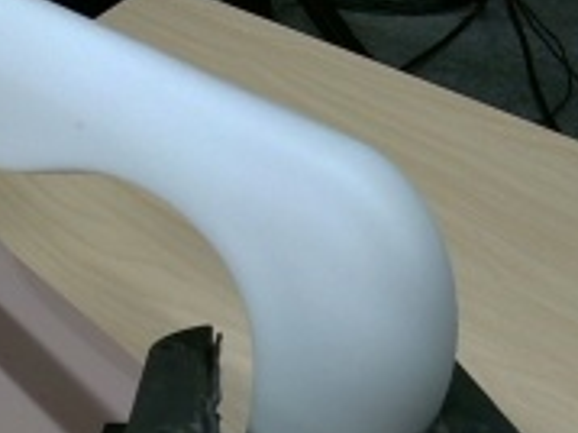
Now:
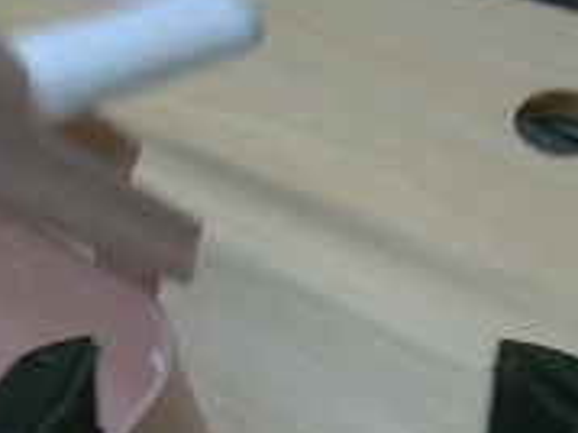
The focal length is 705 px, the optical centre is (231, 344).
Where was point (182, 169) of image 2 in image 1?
hidden
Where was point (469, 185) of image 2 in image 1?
out of view
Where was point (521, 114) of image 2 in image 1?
out of view
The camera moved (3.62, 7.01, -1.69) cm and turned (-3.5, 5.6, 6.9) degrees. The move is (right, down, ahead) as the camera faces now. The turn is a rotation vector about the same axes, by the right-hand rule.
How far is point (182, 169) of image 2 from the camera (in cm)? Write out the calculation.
In image 1: hidden, so can't triangulate
Depth ≈ 39.7 cm
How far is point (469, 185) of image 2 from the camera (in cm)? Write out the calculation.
In image 1: out of view, so can't triangulate
Depth ≈ 35.9 cm
